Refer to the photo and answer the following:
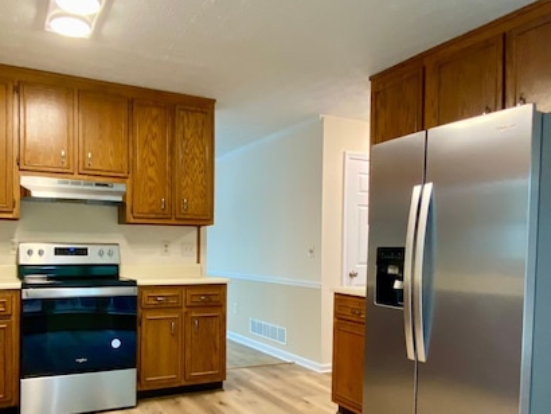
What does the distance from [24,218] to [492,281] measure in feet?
10.2

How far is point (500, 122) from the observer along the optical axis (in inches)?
86.5

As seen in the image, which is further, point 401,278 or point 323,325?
point 323,325

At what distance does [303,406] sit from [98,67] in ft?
9.20

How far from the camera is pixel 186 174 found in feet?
12.7

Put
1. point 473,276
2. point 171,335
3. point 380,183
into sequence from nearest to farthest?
point 473,276
point 380,183
point 171,335

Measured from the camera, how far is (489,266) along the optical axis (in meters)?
2.15

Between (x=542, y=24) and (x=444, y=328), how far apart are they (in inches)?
62.8

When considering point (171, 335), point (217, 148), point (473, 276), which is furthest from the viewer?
point (217, 148)

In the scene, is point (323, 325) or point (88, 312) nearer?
point (88, 312)

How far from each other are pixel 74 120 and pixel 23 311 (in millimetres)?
1429

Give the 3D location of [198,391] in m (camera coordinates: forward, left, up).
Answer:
(3.59, 0.61, -1.46)

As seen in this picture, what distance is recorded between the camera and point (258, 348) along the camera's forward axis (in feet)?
17.2

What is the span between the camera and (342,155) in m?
4.61

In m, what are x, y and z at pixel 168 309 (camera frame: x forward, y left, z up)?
(3.45, 0.81, -0.78)

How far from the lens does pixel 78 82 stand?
3446 mm

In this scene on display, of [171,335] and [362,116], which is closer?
[171,335]

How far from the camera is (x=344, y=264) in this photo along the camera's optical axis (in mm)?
4526

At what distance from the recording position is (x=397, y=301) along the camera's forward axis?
8.43ft

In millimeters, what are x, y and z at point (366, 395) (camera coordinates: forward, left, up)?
(2679, -507, -1072)

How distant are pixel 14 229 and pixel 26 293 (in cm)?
73

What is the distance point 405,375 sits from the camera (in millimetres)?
2455

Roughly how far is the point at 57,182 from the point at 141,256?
0.99 metres
